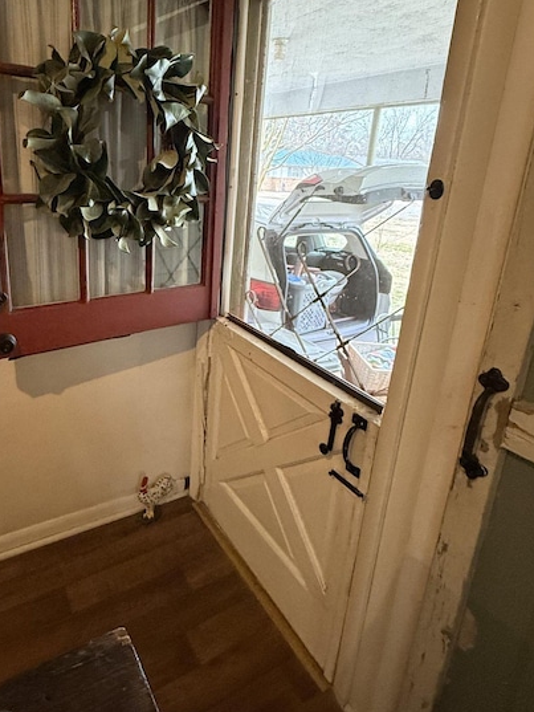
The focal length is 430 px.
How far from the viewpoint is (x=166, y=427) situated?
1883 millimetres

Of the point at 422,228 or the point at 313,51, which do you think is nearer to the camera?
the point at 422,228

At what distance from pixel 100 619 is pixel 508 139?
70.0 inches

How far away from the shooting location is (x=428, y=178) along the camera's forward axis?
2.90ft

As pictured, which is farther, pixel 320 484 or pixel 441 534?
pixel 320 484

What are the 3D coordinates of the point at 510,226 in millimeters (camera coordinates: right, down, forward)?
(435, -247, 819)

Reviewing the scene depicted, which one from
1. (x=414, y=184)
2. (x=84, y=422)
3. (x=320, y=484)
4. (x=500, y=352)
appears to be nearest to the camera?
(x=500, y=352)

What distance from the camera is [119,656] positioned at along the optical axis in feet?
2.69

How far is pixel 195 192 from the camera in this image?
1.28 m

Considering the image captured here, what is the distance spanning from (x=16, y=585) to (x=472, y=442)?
1606 millimetres

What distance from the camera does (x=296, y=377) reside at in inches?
53.4

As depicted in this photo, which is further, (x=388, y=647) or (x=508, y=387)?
(x=388, y=647)

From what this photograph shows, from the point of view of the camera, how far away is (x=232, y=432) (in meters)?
1.76

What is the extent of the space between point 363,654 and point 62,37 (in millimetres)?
1919

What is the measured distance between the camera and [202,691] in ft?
4.63

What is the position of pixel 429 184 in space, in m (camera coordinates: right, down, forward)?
(0.33, -0.36, 0.88)

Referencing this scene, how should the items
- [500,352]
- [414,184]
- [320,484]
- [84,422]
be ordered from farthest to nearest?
[84,422] → [320,484] → [414,184] → [500,352]

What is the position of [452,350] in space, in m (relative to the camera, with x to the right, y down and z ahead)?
(0.37, -0.02, 0.94)

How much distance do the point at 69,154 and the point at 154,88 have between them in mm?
302

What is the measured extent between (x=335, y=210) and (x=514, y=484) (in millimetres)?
802

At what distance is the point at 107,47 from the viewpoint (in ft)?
3.20

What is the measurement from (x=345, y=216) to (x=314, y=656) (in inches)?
53.9

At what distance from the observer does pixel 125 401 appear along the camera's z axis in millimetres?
1700
